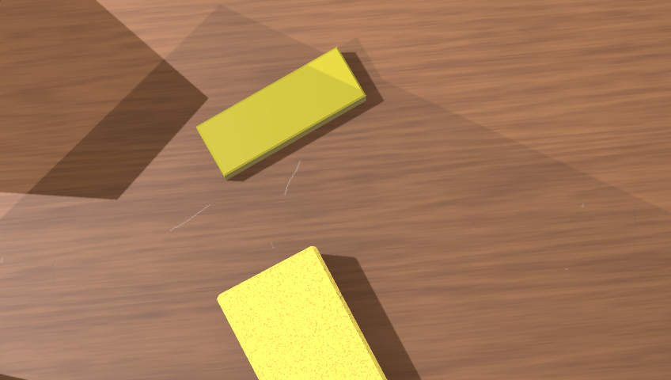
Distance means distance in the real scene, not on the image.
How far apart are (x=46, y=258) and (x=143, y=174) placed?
6.6cm

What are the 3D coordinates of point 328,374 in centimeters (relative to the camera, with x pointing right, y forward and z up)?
(-0.3, 99.0, -9.1)

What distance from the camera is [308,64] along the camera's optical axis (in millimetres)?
1031

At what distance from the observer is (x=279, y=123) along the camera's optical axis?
3.368 ft

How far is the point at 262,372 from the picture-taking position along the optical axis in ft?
3.248

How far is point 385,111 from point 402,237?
0.067 meters

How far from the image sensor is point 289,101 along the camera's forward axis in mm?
1028

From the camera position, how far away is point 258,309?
39.16 inches

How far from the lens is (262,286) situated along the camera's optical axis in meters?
0.996

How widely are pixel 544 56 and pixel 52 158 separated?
263 mm

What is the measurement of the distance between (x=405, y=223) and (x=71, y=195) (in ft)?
0.572

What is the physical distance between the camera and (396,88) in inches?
41.15

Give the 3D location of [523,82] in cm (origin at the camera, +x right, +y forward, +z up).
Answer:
(9.9, 104.5, 5.6)

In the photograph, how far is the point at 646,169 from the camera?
3.407 ft
